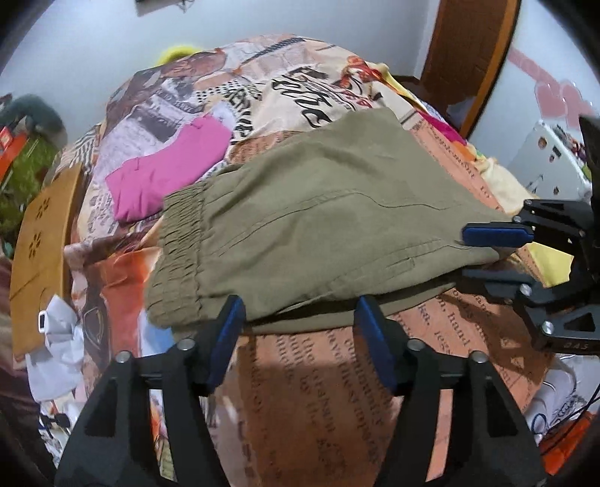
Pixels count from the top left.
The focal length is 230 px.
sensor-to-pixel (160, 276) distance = 15.2 cm
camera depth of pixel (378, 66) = 43.0 cm
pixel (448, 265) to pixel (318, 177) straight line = 12.4 cm
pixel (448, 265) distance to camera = 12.1 cm
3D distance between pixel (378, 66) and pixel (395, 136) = 31.2 cm
